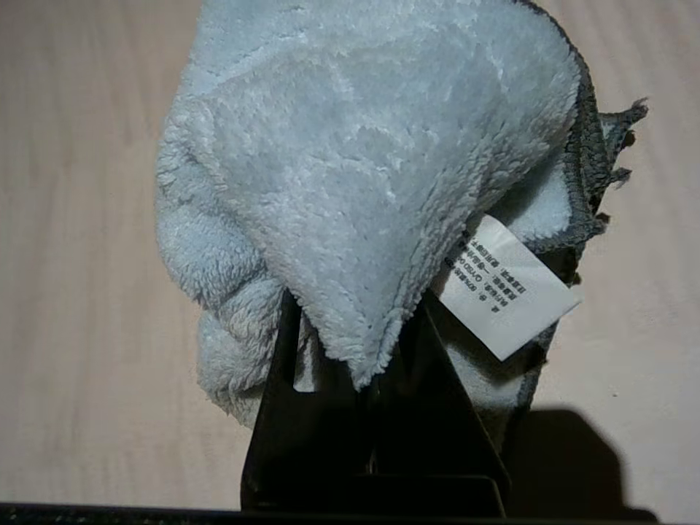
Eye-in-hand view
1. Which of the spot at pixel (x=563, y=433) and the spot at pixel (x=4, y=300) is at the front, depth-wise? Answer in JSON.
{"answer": "spot at pixel (x=563, y=433)"}
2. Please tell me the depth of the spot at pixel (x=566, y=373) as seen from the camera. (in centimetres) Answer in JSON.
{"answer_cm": 15.3}
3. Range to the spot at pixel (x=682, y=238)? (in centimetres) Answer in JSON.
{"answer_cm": 15.8}
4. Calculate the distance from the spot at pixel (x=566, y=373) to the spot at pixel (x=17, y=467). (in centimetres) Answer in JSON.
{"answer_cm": 20.0}
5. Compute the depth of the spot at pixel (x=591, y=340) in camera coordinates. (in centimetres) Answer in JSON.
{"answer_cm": 15.4}
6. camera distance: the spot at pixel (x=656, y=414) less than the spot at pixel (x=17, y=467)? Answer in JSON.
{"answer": true}
